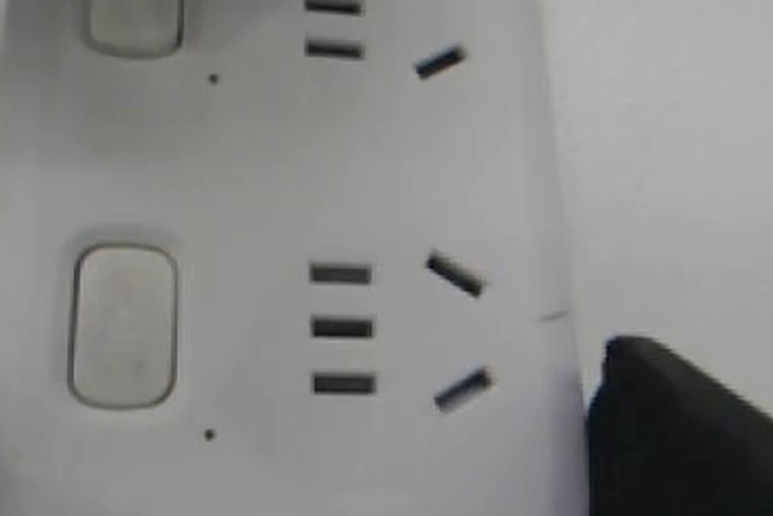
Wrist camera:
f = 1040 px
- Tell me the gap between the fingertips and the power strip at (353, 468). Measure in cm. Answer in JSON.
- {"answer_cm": 0.7}
